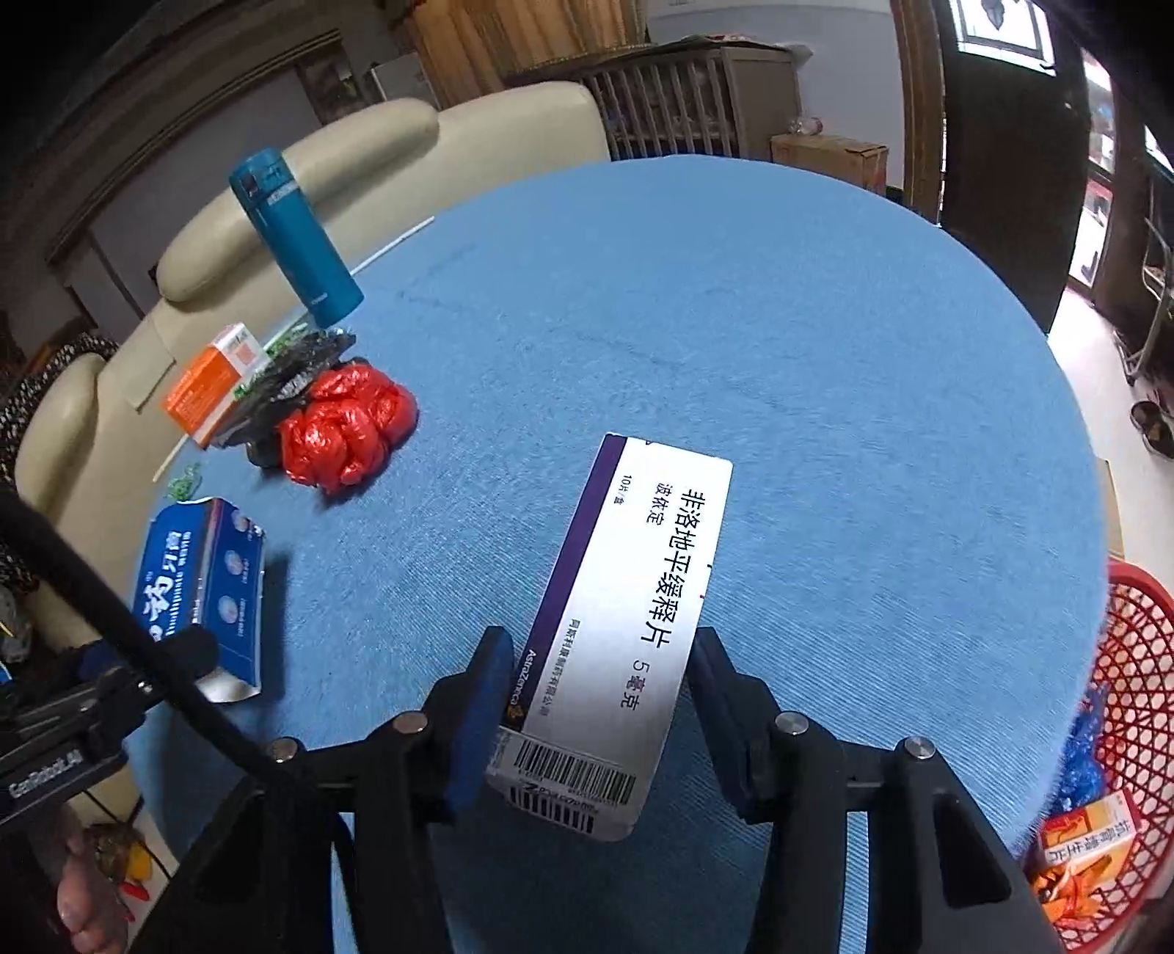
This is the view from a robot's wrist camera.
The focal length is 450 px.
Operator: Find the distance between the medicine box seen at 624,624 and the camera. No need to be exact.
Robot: 107 millimeters from the camera.
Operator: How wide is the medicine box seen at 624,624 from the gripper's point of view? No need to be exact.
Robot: Something like 39 millimeters.
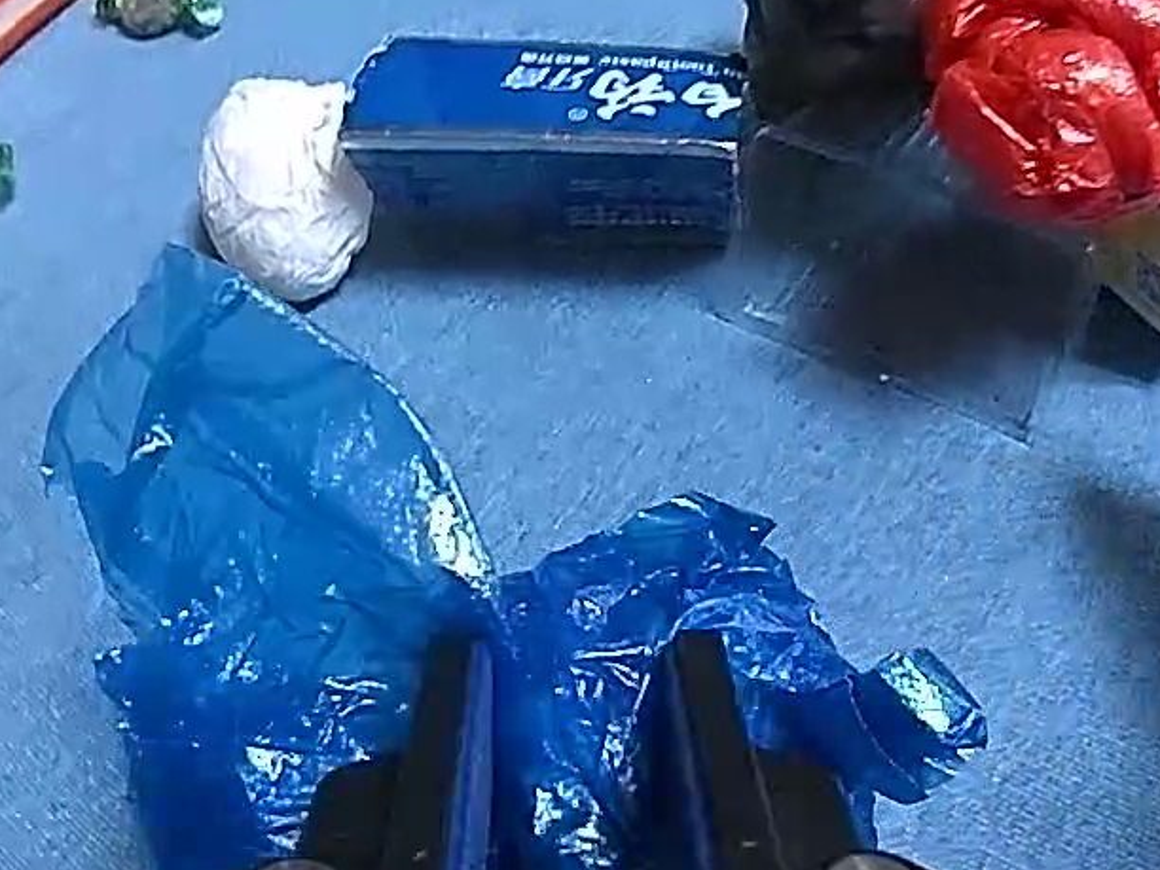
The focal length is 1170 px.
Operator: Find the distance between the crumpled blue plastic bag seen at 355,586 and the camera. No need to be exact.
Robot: 127 millimeters from the camera.
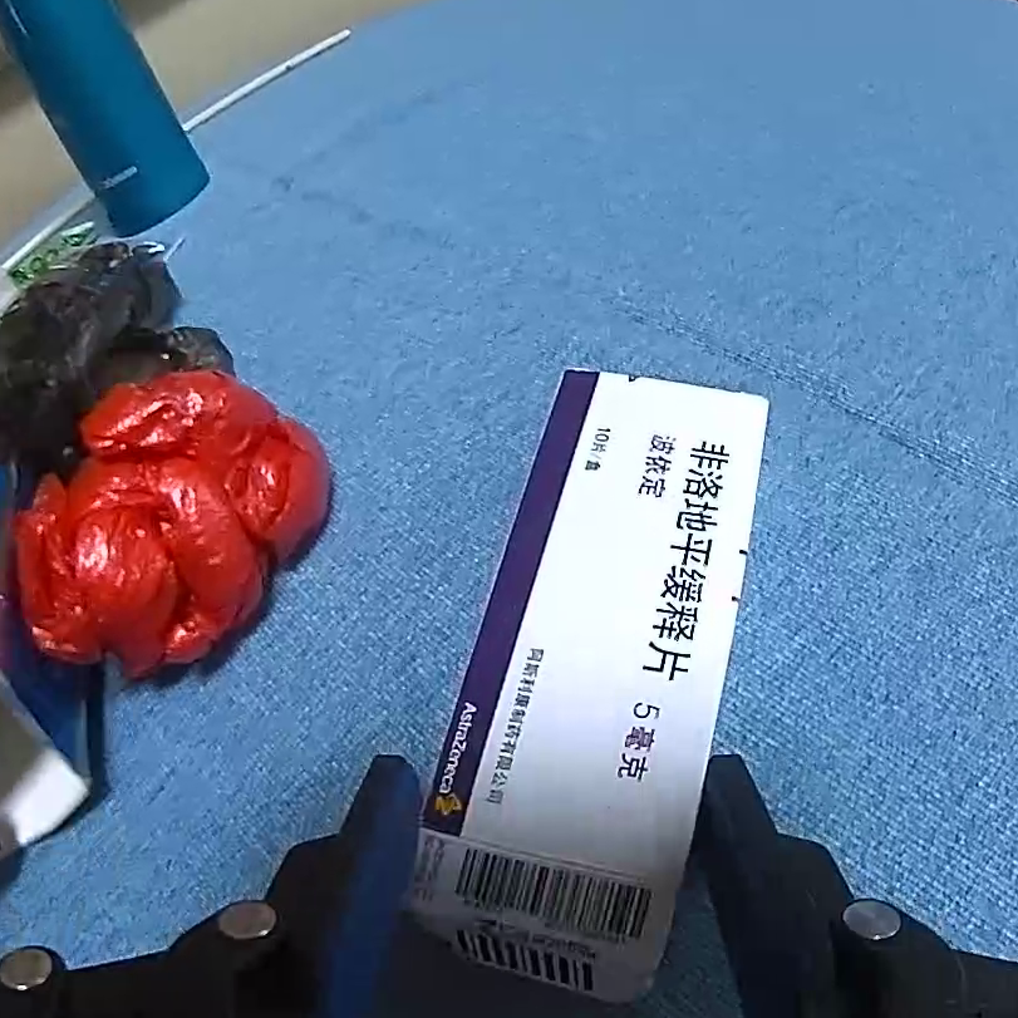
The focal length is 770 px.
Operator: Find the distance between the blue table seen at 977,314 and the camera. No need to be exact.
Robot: 179 millimeters from the camera.
